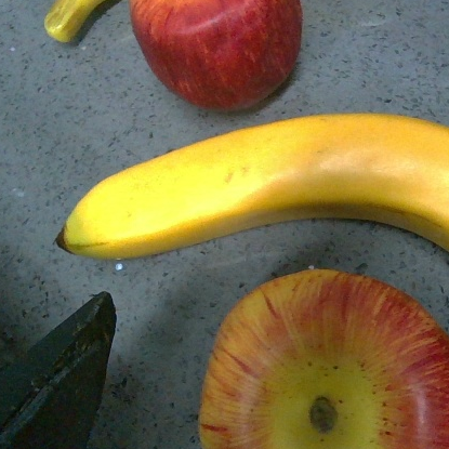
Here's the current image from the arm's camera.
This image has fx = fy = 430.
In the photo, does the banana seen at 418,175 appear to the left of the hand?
no
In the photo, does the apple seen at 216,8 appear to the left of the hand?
yes
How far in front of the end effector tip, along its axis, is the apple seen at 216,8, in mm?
86
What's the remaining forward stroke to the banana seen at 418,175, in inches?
2.0
